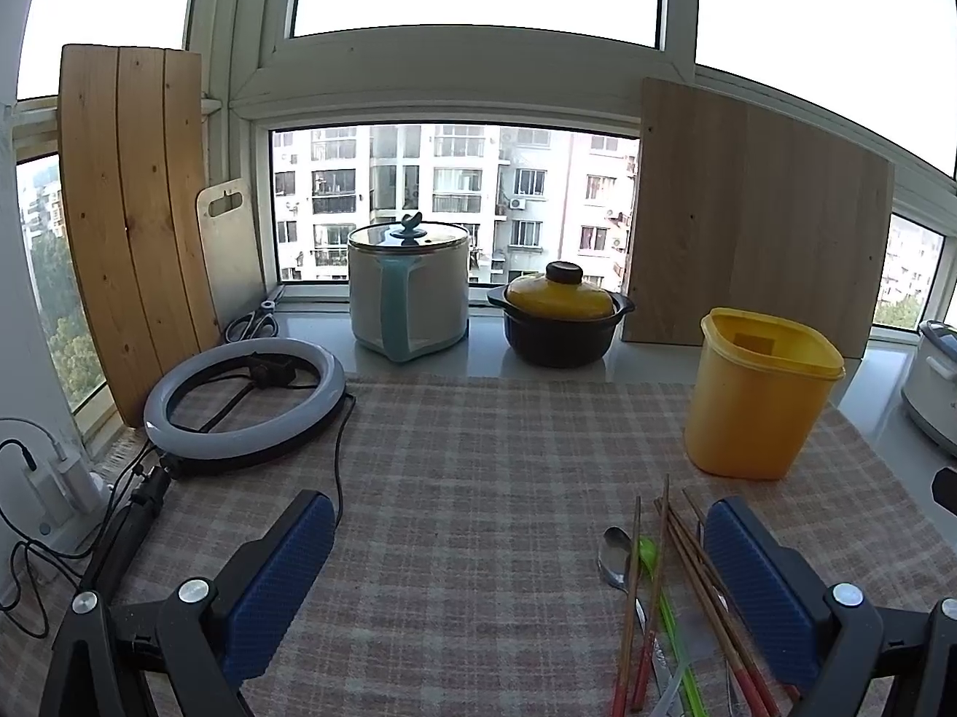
Q: From which side should air be blown at the yellow bin at (766, 378) to move it toward the photo's middle, left or right?
A: Right.
Q: Tapping the yellow bin at (766, 378) on its right edge sends it which way, toward the centre or away from the centre of the image?
A: Toward the centre.
Q: Camera's view: is rightward or leftward the way to push the white kettle so it ends up touching the yellow lid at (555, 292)?
A: Rightward.
Q: If a card slides sideways across the lens and the white kettle is still visible after the yellow lid is hidden, which side did the card come from, left or right?
A: Right.
